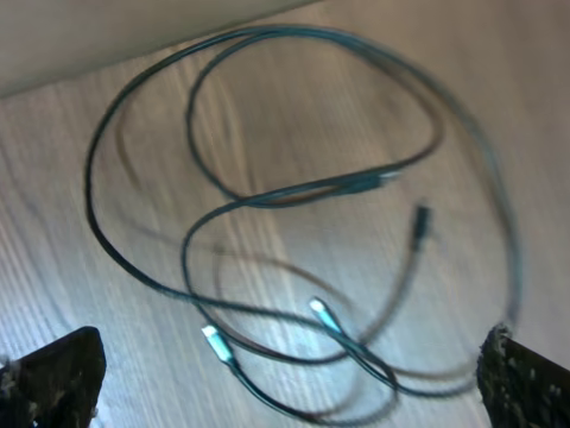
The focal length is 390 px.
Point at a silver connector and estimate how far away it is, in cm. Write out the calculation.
Pixel: (219, 345)
Edges: (206, 325), (230, 362)
Apparent span = √((230 - 206)² + (362 - 325)²) = 44 px
Actual span ≈ 3.4 cm
Distance from the camera = focal length · actual span / apparent span = 390 · 3.4 / 44 = 30.1 cm
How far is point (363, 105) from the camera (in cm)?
30.7
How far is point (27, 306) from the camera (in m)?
0.28
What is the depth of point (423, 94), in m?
0.31
